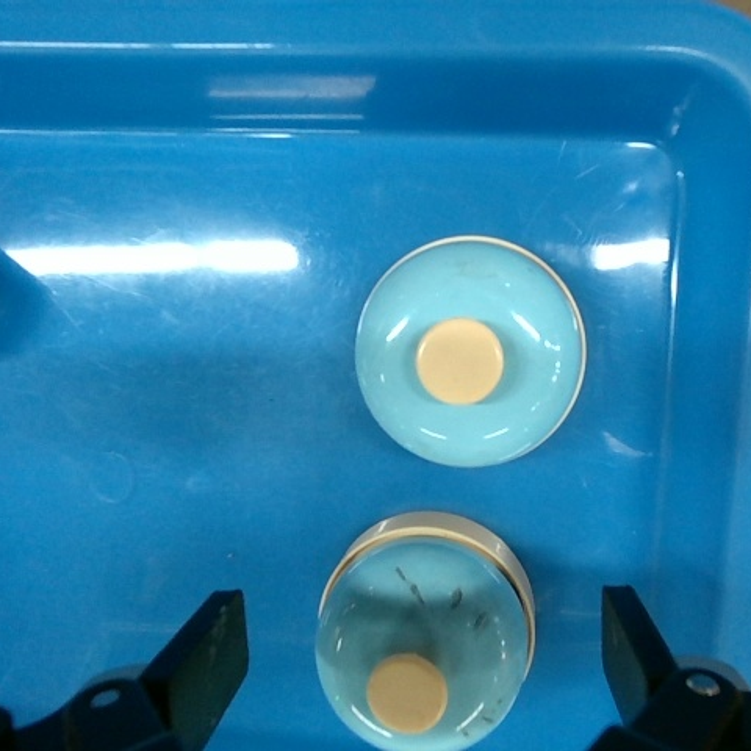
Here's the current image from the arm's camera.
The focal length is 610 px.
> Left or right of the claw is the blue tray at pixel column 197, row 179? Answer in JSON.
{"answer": "left"}
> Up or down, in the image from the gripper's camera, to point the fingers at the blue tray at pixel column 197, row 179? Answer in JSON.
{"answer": "up"}
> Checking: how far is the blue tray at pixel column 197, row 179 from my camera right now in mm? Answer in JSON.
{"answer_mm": 181}
